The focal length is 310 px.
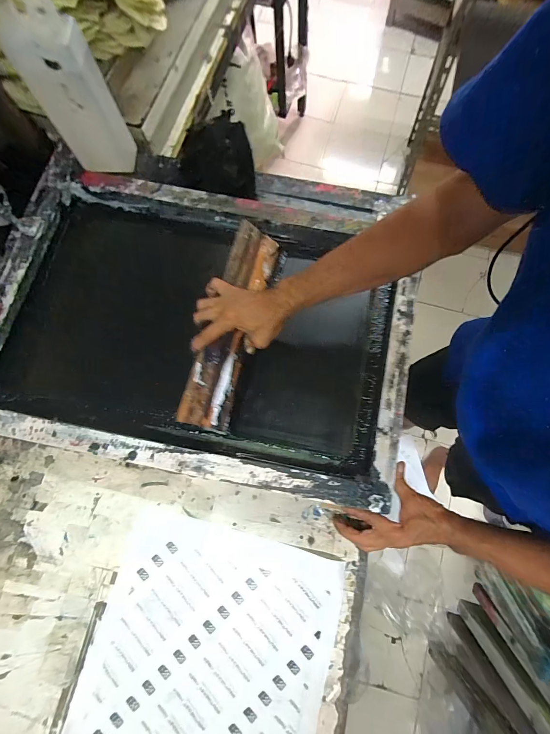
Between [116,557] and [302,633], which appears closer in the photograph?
[302,633]

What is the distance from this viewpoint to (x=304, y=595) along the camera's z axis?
424 millimetres

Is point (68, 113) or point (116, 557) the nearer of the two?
point (116, 557)

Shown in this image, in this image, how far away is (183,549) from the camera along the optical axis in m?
0.454

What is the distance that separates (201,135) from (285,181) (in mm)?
161

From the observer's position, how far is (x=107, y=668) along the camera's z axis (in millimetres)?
410

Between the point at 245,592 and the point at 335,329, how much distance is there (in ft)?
1.423

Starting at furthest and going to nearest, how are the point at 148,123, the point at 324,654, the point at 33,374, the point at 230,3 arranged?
the point at 230,3, the point at 148,123, the point at 33,374, the point at 324,654

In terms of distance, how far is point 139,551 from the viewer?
0.458 m

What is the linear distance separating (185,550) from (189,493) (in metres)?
0.081

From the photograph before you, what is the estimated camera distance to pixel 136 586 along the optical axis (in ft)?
1.447

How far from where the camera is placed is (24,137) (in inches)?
29.08

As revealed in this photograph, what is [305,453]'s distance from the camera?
1.578 ft

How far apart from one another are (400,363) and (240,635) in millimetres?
457

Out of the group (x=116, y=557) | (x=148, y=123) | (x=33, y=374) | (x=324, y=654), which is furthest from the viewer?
(x=148, y=123)

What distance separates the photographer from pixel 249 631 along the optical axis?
1.366 ft

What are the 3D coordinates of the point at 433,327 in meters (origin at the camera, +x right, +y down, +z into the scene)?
(0.726, -0.168, 1.396)

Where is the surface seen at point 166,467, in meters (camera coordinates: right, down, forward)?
(-0.150, 0.146, 0.446)

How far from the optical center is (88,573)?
17.75 inches

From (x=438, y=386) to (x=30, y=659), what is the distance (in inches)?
32.19

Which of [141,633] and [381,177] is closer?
[141,633]

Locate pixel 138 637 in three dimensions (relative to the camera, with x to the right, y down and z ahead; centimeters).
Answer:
(-18.9, 38.1, 42.3)

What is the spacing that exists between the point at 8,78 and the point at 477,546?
108.0cm
